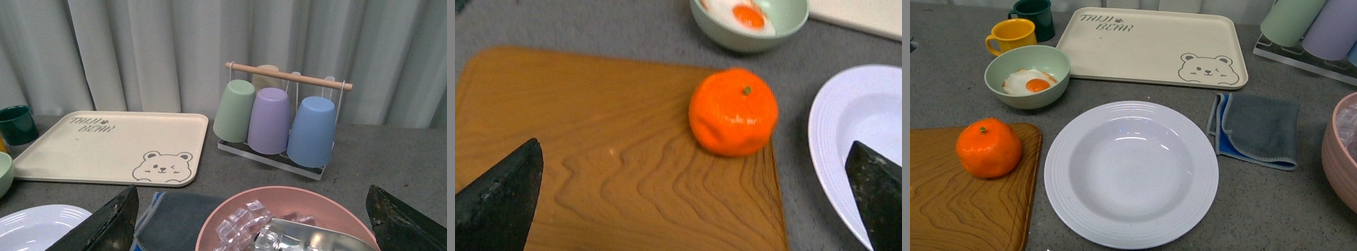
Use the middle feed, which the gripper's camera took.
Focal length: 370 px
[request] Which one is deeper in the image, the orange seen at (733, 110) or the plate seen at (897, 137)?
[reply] plate
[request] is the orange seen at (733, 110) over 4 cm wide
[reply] yes
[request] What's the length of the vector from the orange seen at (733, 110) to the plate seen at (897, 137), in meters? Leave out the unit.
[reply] 0.210
